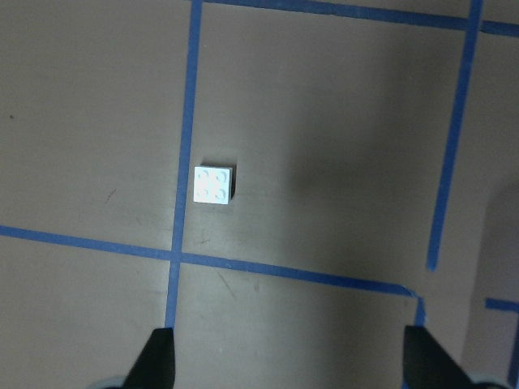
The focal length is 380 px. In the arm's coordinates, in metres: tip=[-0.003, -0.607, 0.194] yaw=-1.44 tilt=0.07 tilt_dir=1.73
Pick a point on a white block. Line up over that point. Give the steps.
White block: at (213, 181)
Spot straight below the gripper: (291, 232)
Offset right in the image: about -0.068 m
Offset up in the image: about 0.050 m
Image right, in the arm's axes = (cos(yaw), sin(yaw)) = (cos(-1.44), sin(-1.44)) = (0.130, -0.991)
Image up, in the arm's axes = (-sin(yaw), cos(yaw)) = (0.991, 0.130)
Move = offset right * image right + offset up * image up = -0.068 * (0.130, -0.991) + 0.050 * (0.991, 0.130) = (0.041, 0.074) m
Goal = tip + move = (-0.003, -0.607) + (0.041, 0.074) = (0.038, -0.533) m
Length of the move = sqrt(0.041^2 + 0.074^2) = 0.085 m
Lined up already (within 0.02 m)? 0.085 >= 0.02, so no
